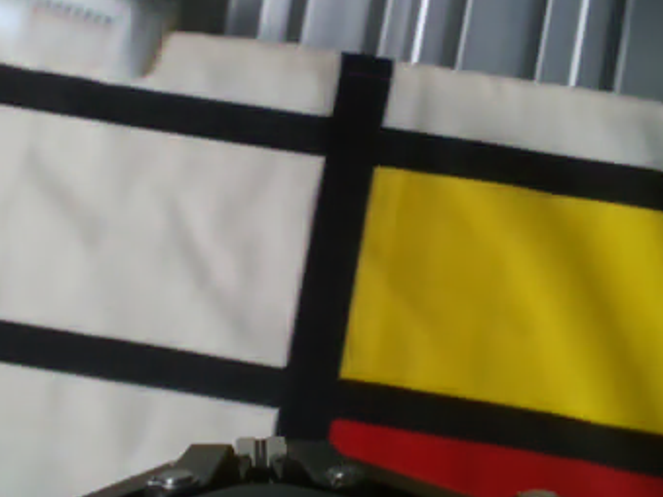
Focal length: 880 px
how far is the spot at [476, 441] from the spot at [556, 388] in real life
Roughly 4.6 cm in a straight line.
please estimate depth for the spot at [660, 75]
Estimated at 45.1 cm.
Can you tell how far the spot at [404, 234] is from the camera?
Depth: 43.7 cm.
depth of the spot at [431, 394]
The spot at [431, 394] sits about 43.4 cm away.
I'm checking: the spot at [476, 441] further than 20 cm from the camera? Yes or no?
Yes.
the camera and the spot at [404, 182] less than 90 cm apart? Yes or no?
Yes.
